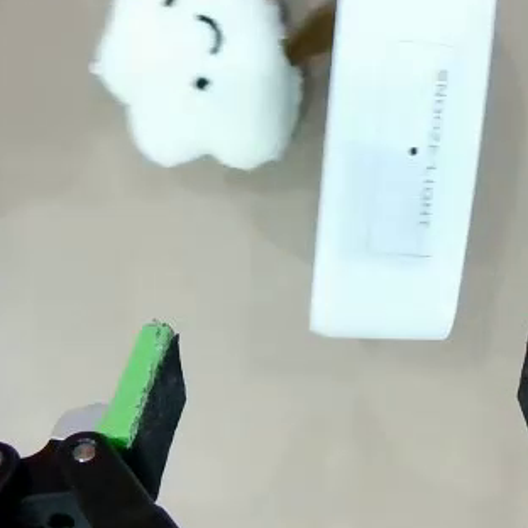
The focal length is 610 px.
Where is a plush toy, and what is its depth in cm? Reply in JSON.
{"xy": [198, 56], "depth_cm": 21.1}
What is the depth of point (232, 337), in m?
0.274
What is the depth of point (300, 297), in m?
0.268
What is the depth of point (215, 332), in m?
0.274
